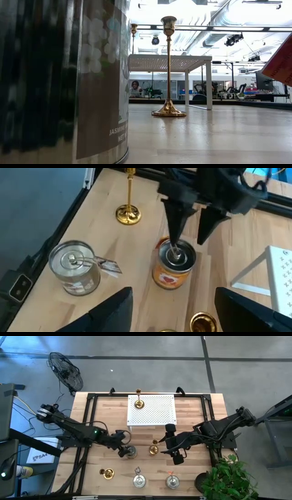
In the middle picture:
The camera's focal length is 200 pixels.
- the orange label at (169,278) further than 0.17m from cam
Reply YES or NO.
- YES.
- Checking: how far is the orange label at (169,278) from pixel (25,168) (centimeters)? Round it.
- roughly 195cm
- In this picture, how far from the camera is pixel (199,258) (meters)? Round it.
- Looks like 0.48m.
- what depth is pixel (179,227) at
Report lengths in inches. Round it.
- Around 13in.
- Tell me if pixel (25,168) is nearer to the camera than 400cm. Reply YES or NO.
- YES.
